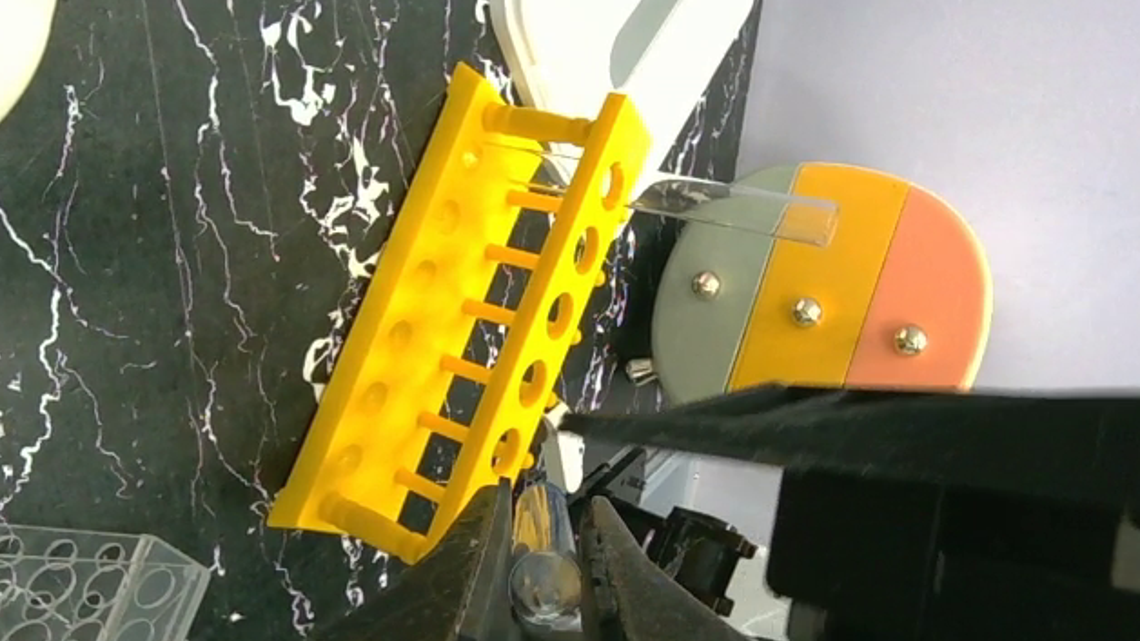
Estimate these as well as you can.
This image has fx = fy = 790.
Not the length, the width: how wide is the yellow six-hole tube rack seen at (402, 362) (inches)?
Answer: 3.8
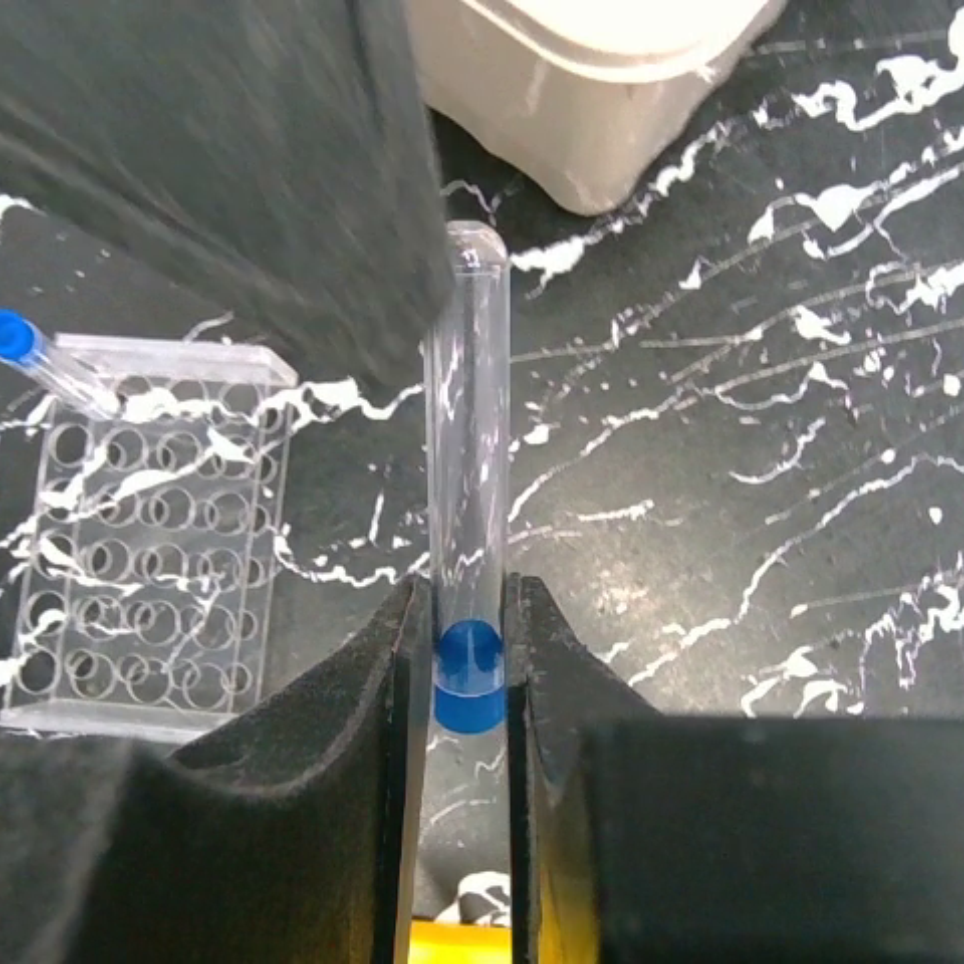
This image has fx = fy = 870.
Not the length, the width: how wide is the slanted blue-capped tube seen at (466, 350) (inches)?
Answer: 0.5
